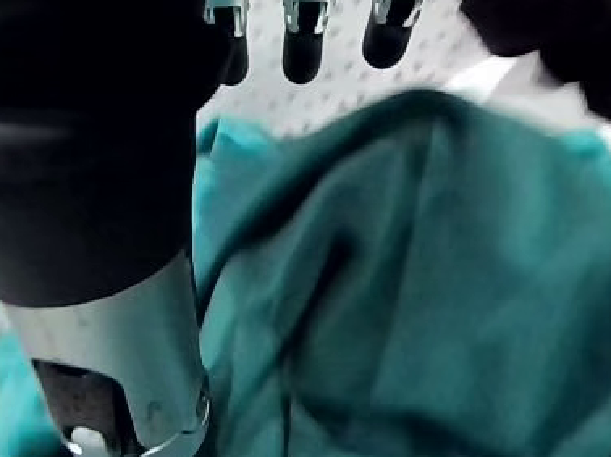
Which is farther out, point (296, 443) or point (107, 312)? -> point (296, 443)
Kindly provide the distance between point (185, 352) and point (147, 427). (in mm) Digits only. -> 12
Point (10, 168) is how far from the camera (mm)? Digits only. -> 47
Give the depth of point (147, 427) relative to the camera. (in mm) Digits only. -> 73
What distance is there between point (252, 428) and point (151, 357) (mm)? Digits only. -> 67
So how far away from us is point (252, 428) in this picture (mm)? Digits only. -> 126
